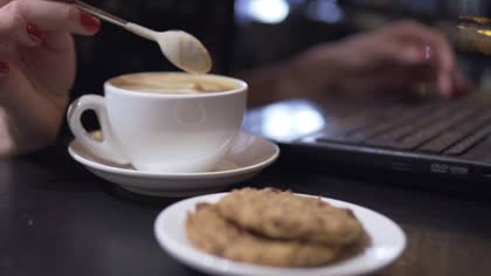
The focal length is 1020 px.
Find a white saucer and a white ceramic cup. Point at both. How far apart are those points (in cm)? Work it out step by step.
White saucer: at (185, 183), depth ≈ 69.0 cm
White ceramic cup: at (161, 126), depth ≈ 70.0 cm
Difference across the image ≈ 4.1 cm
Depth difference = 70.0 - 69.0 = 1.0 cm
Distance = √(difference across the image² + depth difference²) = √(4.1² + 1.0²) = 4.2 cm
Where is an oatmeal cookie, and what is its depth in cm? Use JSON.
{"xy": [250, 242], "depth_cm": 55.7}
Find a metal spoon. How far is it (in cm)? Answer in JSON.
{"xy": [165, 40], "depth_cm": 72.5}
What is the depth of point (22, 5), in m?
0.72
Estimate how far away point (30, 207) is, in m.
0.69
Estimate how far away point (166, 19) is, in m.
1.08
